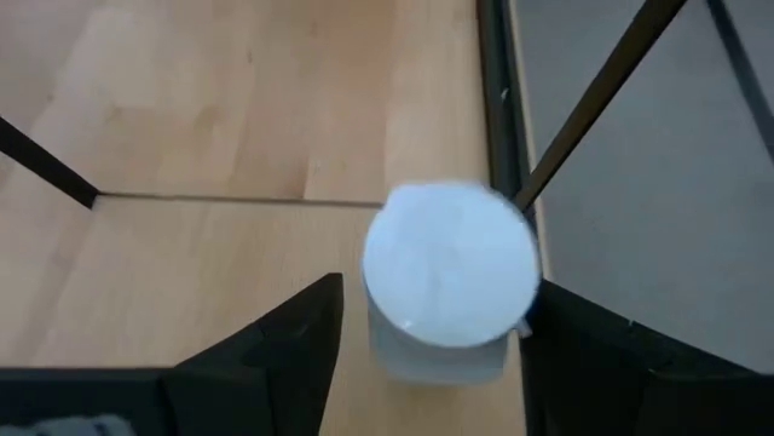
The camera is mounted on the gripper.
To face the black post head-on, the arm should shift in its camera frame up.
From the hand's current position, the black post is to the right.
The fingertips will meet the white bottle after a gripper-frame move of 0 in to the right, 1 in up and 1 in back.
The camera's distance to the black post comes out to 4 in.
